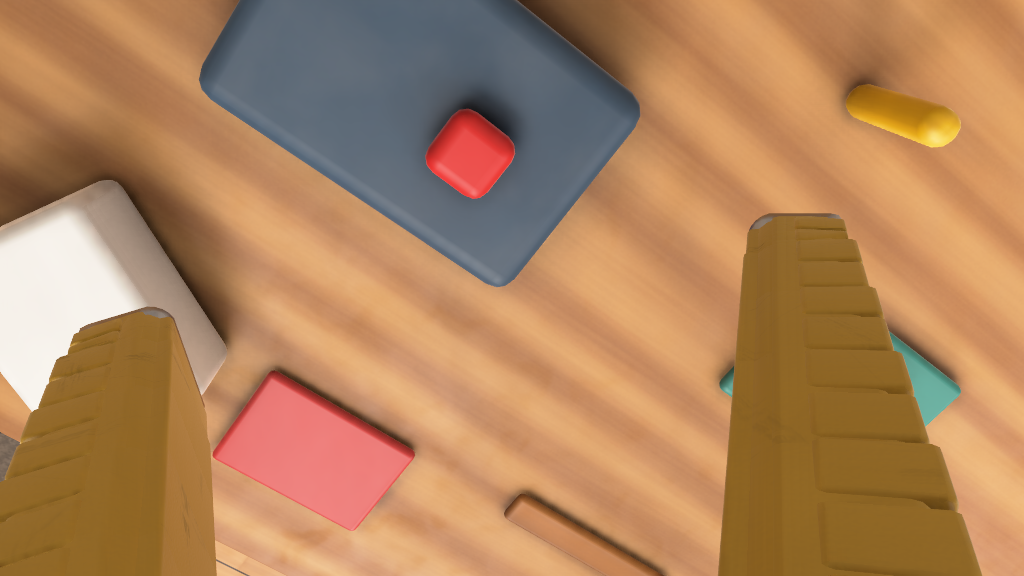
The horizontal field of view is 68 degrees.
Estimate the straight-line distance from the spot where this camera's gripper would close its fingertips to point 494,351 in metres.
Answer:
0.29

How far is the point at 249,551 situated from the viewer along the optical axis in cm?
51.0

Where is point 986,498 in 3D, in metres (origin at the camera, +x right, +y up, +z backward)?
(0.325, -0.144, -0.519)

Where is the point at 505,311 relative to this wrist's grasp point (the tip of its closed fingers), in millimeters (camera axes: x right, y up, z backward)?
(6, -7, -282)

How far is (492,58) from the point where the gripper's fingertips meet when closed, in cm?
20.5

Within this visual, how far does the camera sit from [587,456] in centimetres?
49.2

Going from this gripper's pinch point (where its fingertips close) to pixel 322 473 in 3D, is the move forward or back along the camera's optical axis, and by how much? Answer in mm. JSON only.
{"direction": "forward", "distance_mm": 311}

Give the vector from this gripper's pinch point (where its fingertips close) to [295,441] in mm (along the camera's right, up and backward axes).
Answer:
(-124, -88, -301)

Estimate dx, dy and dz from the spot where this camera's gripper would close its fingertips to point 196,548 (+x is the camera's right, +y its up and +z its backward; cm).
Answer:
(-3.6, -3.1, 5.7)

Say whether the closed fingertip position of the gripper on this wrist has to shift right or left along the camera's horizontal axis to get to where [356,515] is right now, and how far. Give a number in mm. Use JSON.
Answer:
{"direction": "left", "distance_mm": 91}

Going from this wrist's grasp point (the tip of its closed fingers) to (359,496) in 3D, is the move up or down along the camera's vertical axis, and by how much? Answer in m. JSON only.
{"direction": "down", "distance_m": 0.127}

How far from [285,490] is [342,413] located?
0.223ft

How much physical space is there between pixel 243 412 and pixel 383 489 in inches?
3.93

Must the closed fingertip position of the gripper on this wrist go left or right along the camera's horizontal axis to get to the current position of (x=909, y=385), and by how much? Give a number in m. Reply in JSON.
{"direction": "right", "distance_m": 0.059}

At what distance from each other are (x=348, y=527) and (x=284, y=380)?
0.11 meters

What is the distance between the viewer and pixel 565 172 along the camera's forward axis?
36.3cm

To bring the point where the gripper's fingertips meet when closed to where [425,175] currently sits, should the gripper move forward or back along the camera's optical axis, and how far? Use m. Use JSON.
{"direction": "forward", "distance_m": 0.192}

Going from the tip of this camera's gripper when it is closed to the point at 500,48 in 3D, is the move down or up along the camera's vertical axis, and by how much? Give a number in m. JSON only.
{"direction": "up", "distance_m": 0.114}

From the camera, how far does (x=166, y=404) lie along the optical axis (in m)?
0.12

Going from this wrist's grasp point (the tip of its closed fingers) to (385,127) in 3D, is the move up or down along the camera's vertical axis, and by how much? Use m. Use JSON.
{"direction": "up", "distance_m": 0.081}
